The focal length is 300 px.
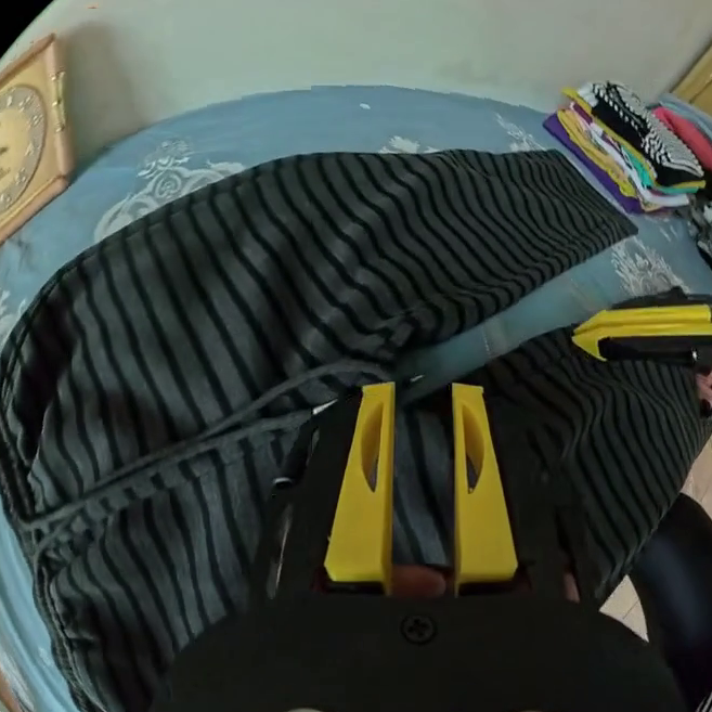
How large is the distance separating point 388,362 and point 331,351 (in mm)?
61

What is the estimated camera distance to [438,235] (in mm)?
411

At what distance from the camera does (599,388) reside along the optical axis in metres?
0.315

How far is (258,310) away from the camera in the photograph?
332 millimetres

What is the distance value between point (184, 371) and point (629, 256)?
87.3 centimetres

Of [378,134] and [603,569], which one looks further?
[378,134]

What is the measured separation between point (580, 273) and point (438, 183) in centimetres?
29.7

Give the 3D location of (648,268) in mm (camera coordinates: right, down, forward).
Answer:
(700, -254, 510)

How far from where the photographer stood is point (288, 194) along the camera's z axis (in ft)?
1.319

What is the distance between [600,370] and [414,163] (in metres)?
0.431

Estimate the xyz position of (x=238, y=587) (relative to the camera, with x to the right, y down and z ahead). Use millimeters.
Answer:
(-110, 189, 204)

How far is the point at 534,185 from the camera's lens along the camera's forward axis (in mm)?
530

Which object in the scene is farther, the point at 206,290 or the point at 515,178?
the point at 515,178

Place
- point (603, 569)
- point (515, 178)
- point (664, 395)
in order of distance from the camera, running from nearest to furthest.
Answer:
point (603, 569) → point (664, 395) → point (515, 178)

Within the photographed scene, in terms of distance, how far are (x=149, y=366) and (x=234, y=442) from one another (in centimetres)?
13.6

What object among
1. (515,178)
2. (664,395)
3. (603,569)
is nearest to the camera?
(603,569)

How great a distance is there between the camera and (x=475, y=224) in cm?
43.3

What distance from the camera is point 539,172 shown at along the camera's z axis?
53.7 cm

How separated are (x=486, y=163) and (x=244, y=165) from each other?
17.47 inches

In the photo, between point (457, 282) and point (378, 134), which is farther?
point (378, 134)

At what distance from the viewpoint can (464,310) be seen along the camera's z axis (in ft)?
1.101

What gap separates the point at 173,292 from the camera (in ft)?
1.074

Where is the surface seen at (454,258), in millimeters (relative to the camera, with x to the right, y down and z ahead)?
(131, -138, 399)
